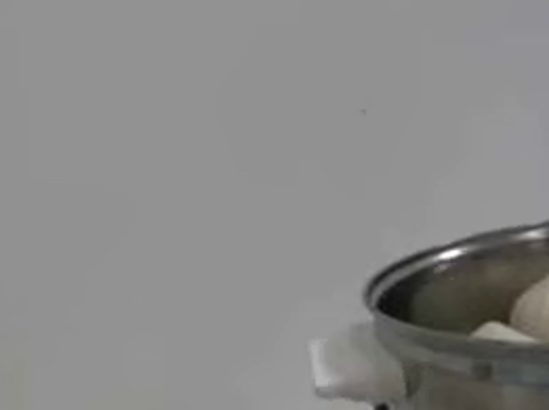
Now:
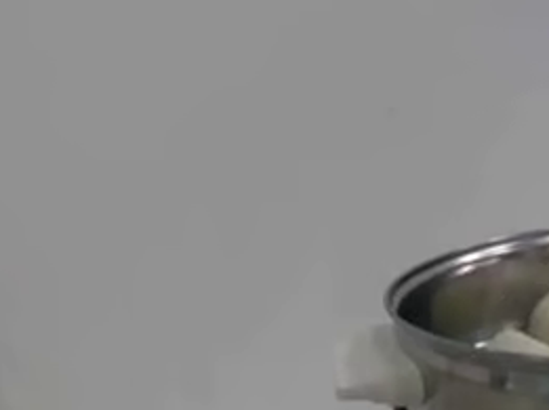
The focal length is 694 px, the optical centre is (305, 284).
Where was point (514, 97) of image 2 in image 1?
[488, 97]
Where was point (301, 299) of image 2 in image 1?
[277, 304]
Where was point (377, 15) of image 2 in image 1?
[349, 15]
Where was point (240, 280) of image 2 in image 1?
[214, 286]
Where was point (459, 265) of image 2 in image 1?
[440, 262]
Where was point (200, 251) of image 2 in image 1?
[173, 256]
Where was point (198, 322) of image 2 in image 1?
[172, 330]
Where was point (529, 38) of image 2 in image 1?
[501, 38]
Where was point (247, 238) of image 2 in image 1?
[220, 243]
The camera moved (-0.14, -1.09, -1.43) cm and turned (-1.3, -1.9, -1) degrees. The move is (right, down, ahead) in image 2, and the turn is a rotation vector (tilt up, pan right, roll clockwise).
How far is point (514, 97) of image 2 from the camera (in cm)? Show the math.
Same point in image 1: (488, 97)
Lens distortion: small
Without the rotation = (488, 97) rotated by (1.3, 1.9, 1) degrees = (518, 82)
Shift in y = 82 - 97 = -15 px
Pixels from centre = 82 - 284 = -202 px
Depth = (focal length * move down - pixels from centre * move ahead) / shift = (694 * (-1.09) - (-202) * (-1.43)) / (-15) = (-756.46 - 288.86) / (-15) = -1045.32 / (-15) = 69.7 cm
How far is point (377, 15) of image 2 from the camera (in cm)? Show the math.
Same point in image 1: (349, 15)
Lens distortion: small
Without the rotation = (349, 15) rotated by (1.3, 1.9, 1) degrees = (378, -3)
Shift in y = -3 - 15 = -18 px
Pixels from centre = -3 - 284 = -287 px
Depth = (focal length * move down - pixels from centre * move ahead) / shift = (694 * (-1.09) - (-287) * (-1.43)) / (-18) = (-756.46 - 410.41) / (-18) = -1166.87 / (-18) = 64.8 cm
